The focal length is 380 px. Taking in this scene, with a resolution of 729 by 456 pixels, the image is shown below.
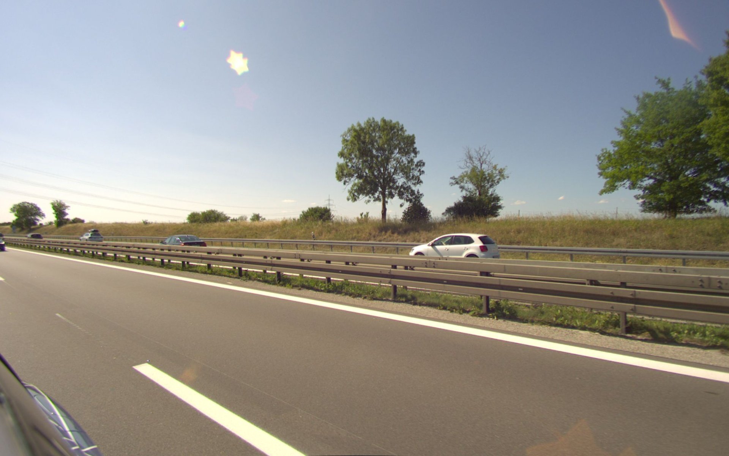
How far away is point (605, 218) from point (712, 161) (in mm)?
5603

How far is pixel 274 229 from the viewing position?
138ft

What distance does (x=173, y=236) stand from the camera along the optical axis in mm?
54985

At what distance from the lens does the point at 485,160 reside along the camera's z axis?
29807 mm

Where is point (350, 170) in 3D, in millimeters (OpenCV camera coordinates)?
(-715, -4496, 31258)

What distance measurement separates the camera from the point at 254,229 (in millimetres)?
43899

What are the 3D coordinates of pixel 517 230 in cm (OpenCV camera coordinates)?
(982, 23, 2341)

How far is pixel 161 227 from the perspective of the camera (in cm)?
6519

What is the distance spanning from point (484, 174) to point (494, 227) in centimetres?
553

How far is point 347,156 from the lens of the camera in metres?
31.0

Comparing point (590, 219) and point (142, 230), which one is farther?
point (142, 230)

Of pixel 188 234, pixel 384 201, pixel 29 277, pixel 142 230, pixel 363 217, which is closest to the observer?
pixel 29 277

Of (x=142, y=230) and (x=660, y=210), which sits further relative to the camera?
(x=142, y=230)

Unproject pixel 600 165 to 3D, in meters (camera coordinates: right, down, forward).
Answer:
(16.52, -4.07, 25.93)

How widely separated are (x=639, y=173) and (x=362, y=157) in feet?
60.1

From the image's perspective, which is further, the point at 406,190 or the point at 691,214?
the point at 406,190

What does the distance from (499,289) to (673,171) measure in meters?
22.9

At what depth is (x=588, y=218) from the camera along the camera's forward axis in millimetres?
24029

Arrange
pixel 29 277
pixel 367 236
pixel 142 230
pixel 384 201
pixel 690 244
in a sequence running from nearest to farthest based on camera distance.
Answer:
1. pixel 29 277
2. pixel 690 244
3. pixel 367 236
4. pixel 384 201
5. pixel 142 230

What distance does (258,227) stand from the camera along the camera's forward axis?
42.7m

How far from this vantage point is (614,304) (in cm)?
511

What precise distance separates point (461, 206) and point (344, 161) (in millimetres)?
10319

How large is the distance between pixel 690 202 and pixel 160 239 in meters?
59.6
